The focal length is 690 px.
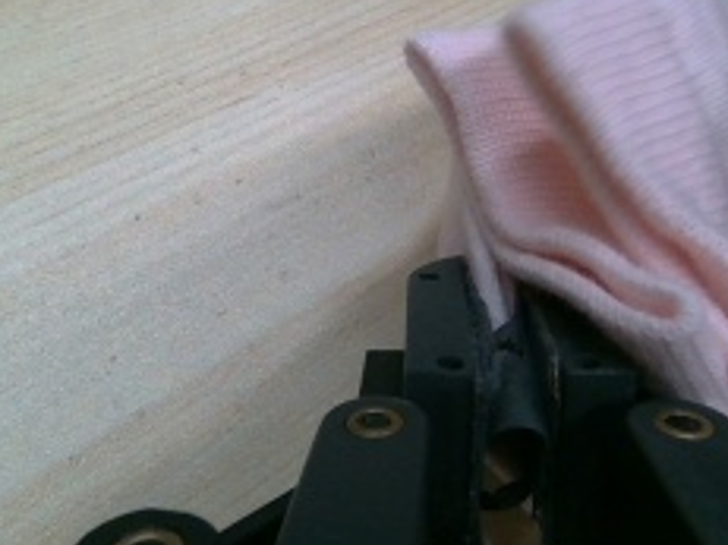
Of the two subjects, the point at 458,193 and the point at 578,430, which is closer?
the point at 578,430

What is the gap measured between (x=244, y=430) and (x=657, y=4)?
3.14 inches

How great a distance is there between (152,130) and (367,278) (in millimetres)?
45

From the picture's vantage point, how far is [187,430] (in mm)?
102

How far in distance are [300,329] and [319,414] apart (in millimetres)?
14

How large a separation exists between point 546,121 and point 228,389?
2.38 inches

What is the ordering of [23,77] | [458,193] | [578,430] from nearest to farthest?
1. [578,430]
2. [458,193]
3. [23,77]

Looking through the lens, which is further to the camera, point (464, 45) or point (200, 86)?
point (200, 86)

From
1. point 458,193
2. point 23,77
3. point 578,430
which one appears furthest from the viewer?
point 23,77

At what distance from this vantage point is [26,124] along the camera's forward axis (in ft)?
0.386

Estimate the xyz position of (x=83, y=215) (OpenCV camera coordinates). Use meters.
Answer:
(-0.044, -0.009, 0.113)

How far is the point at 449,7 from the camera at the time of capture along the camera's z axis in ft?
0.496

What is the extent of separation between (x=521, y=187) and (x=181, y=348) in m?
0.057

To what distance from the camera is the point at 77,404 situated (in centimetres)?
10.0

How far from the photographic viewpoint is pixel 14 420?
0.321 feet

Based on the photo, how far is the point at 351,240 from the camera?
0.121 meters

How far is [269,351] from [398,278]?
0.085 feet

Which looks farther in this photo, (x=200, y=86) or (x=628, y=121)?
(x=200, y=86)

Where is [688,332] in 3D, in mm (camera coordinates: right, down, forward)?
(35, 7, 71)

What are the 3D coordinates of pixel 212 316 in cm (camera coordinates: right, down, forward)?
(-2.3, 0.7, 11.0)

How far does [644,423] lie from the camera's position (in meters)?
0.064

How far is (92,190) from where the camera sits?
0.115 m

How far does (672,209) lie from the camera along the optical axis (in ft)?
0.242
